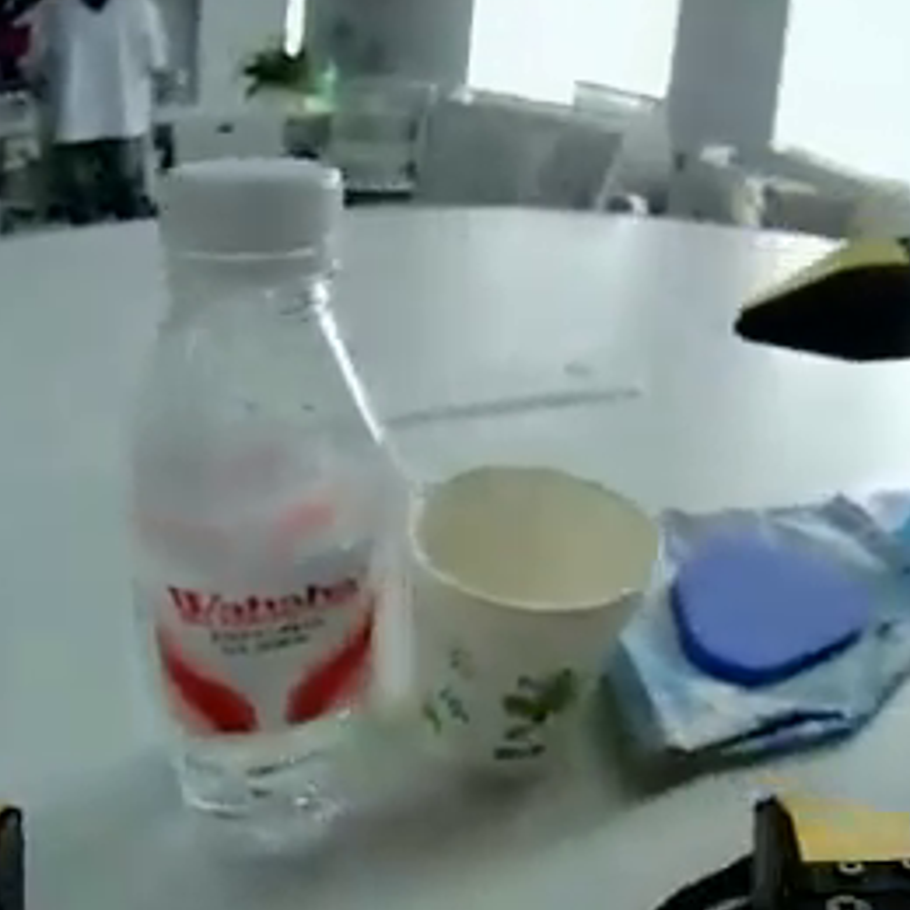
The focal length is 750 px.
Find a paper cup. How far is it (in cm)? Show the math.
Position in the image: (530, 561)
Opposite edges: (533, 470), (533, 768)
Size in pixels = 768 - 470 = 298 px
Actual size ≈ 9.1 cm
Distance from the camera = focal length · actual size / size in pixels = 750 · 9.1 / 298 = 22.9 cm
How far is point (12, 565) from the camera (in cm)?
29.5
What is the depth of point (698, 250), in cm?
94.5
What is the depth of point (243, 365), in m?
0.123
